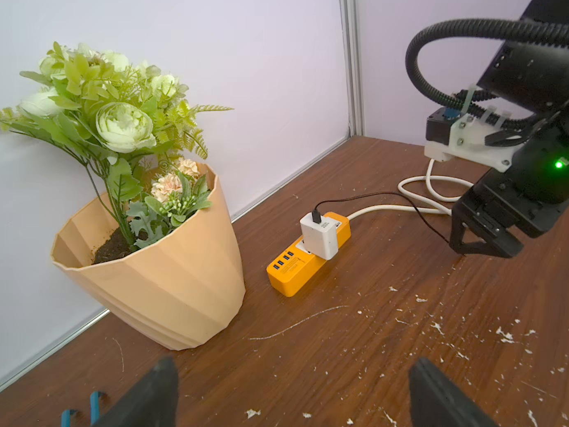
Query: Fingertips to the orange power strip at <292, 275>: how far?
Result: The orange power strip at <292, 275> is 307 millimeters away.
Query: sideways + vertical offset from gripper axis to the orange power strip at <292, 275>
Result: In the tool frame, pointing the fingers straight at the orange power strip at <292, 275> calls for a shift of 4 millimeters right and 176 millimeters down.
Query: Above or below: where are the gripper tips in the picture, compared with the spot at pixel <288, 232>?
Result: The gripper tips appear below the spot at pixel <288, 232> in the picture.
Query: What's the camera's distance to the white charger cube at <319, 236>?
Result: About 394 millimeters from the camera.
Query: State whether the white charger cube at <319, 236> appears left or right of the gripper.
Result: Looks like right.
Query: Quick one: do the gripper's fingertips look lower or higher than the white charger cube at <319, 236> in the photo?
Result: The gripper's fingertips are lower in the photo.
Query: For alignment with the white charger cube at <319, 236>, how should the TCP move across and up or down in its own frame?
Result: The in-plane displacement from the gripper axis to the white charger cube at <319, 236> amounts to 41 millimeters right and 127 millimeters down.
